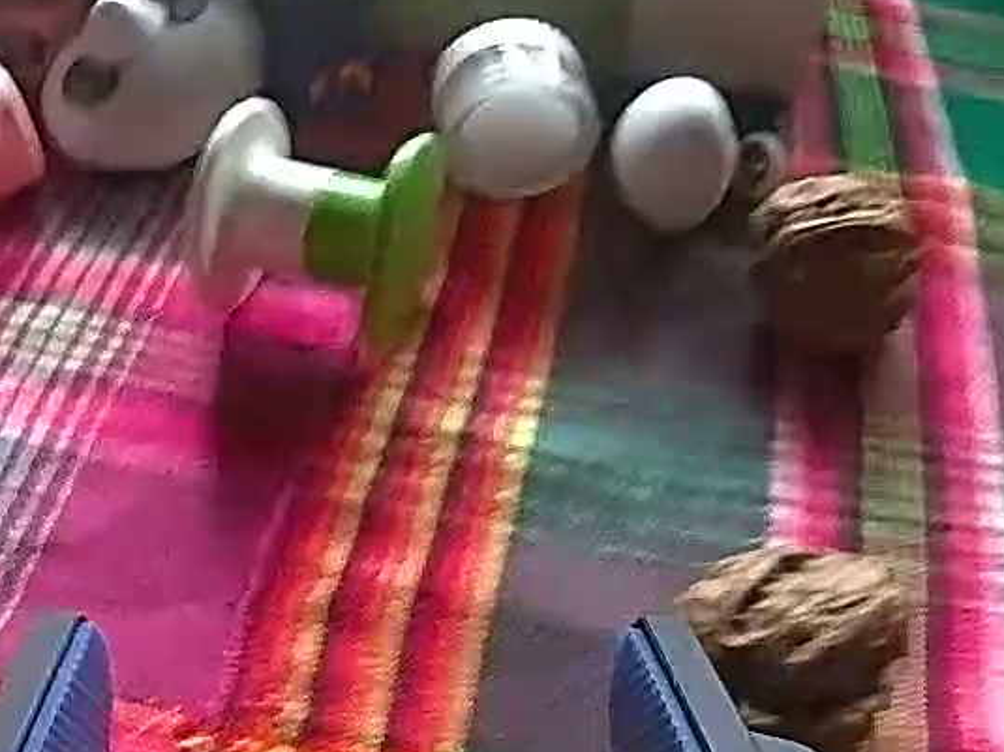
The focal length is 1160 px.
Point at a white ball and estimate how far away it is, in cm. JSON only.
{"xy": [676, 143], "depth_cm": 18.4}
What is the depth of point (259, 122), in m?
0.17
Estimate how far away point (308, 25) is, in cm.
21.0
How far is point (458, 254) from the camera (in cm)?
19.5
